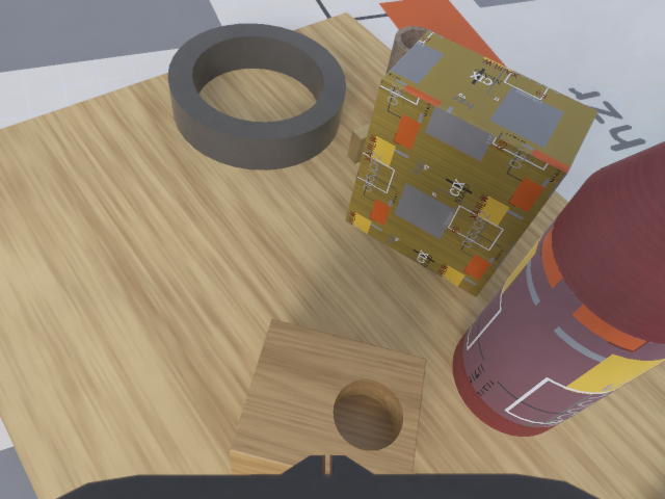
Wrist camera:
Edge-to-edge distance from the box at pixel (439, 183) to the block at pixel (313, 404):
7 cm
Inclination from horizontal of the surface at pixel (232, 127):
0°
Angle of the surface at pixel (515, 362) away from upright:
0°
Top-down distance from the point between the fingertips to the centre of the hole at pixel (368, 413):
4 cm
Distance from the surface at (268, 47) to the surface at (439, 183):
17 cm
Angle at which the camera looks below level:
55°
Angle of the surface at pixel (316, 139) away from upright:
0°
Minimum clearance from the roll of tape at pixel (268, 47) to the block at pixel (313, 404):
12 cm
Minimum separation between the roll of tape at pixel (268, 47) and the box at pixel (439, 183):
4 cm
